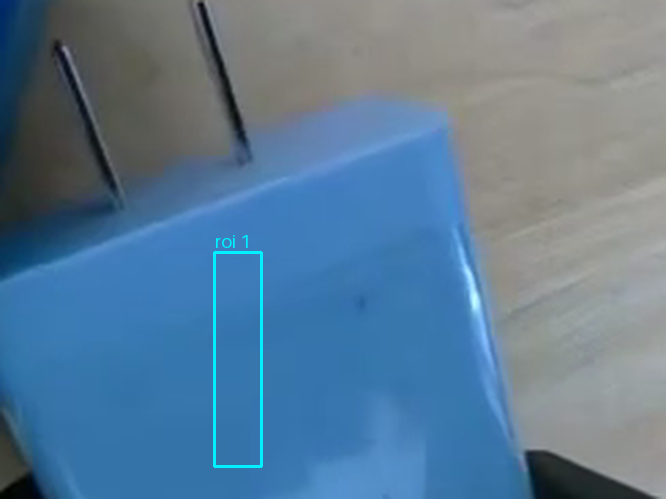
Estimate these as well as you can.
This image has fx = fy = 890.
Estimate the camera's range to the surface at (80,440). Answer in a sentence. The surface at (80,440) is at a depth of 73 mm.
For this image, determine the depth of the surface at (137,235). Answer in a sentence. Seen from the camera, the surface at (137,235) lies at a depth of 71 mm.
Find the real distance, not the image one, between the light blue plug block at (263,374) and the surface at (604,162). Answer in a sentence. As the crow flies, the light blue plug block at (263,374) to the surface at (604,162) is 42 mm.
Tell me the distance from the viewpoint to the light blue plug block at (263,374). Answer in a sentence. The distance from the camera to the light blue plug block at (263,374) comes out to 76 mm.
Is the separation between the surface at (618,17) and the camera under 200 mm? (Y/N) Y
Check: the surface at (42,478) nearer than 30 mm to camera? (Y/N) N
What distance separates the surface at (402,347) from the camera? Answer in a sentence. The surface at (402,347) lies at roughly 78 mm from the camera.
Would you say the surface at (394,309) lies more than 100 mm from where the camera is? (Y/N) N
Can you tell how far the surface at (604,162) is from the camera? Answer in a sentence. In this image, the depth of the surface at (604,162) is roughly 94 mm.
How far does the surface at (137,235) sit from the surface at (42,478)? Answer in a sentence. The vector from the surface at (42,478) to the surface at (137,235) has a length of 23 mm.
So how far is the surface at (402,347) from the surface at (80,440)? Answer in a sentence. The surface at (402,347) and the surface at (80,440) are 29 mm apart.
